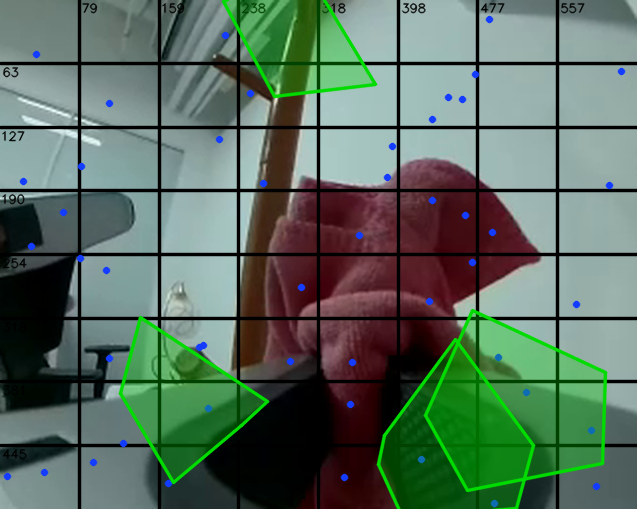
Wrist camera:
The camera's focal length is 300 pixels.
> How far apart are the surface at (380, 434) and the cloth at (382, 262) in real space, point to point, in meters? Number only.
0.060
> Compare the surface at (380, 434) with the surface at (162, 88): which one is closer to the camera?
surface at (380, 434)
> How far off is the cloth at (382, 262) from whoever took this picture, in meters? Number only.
0.102
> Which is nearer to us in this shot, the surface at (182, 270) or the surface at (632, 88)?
surface at (632, 88)
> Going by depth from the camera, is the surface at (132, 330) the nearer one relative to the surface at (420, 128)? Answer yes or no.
no
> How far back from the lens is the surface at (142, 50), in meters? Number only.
1.618
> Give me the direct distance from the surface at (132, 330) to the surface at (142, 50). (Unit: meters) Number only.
1.764
